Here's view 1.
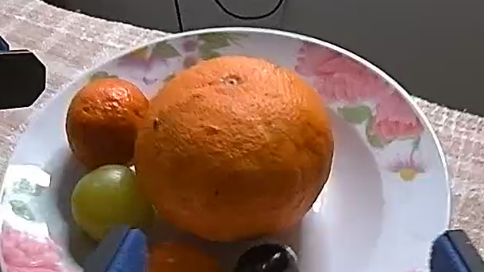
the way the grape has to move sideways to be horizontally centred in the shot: right.
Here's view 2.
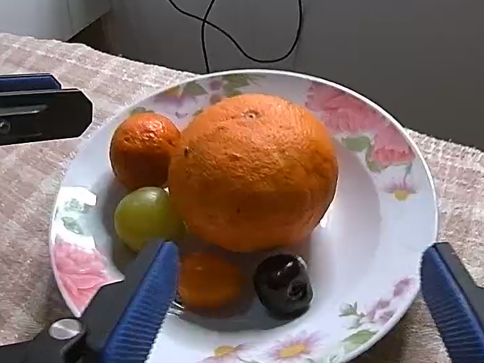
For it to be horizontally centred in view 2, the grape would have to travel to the right.
